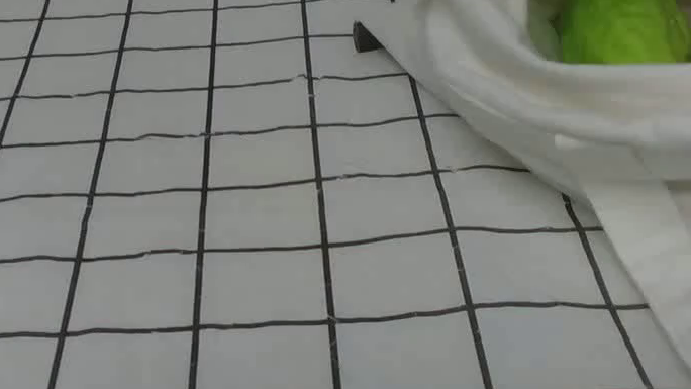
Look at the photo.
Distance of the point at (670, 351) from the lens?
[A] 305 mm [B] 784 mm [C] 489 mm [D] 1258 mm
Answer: [A]
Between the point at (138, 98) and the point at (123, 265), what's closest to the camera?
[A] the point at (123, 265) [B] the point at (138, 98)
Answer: [A]
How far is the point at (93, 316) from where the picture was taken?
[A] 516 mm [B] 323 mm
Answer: [B]
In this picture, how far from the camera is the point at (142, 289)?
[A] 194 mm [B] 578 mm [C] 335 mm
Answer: [C]
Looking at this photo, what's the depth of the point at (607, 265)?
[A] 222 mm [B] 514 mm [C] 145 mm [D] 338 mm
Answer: [D]
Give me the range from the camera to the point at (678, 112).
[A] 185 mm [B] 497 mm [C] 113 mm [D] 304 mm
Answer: [D]
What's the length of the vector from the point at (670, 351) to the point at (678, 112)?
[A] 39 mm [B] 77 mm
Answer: [B]
